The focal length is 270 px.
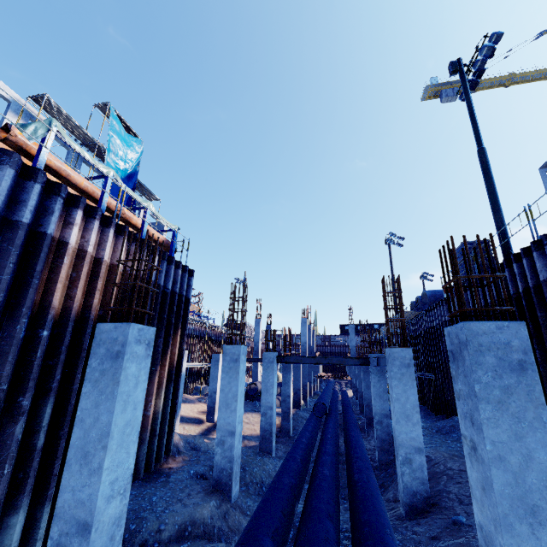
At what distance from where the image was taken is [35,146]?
21.1 feet

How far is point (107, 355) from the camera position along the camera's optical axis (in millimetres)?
4000

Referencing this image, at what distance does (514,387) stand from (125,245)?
8.78 m

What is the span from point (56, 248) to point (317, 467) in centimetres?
787

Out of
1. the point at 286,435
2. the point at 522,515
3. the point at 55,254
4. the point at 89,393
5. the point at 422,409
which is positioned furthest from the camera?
the point at 422,409

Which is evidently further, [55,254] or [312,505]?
[55,254]

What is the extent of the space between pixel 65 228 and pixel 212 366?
14658 millimetres

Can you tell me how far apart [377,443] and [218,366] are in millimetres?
11047

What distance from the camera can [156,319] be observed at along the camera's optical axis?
918 cm

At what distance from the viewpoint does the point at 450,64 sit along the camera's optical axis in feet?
46.0

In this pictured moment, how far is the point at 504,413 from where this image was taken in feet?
9.16

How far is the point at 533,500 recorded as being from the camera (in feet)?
8.36

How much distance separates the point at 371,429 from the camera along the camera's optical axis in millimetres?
15719

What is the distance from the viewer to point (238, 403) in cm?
829

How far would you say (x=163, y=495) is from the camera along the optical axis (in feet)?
23.5

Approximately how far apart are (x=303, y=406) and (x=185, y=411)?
11.4m

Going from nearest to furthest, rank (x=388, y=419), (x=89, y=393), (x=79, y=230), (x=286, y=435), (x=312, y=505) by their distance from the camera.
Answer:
(x=89, y=393) < (x=312, y=505) < (x=79, y=230) < (x=388, y=419) < (x=286, y=435)

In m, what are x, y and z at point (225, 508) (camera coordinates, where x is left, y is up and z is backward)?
(1.25, -6.11, -7.10)

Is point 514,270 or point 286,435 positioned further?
point 286,435

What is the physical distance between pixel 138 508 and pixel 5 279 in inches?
233

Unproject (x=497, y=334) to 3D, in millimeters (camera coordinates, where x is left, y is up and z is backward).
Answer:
(-2475, -674, -3018)

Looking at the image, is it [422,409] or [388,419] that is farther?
[422,409]

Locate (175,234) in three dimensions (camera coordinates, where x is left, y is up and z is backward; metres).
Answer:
(4.20, 1.67, -11.73)
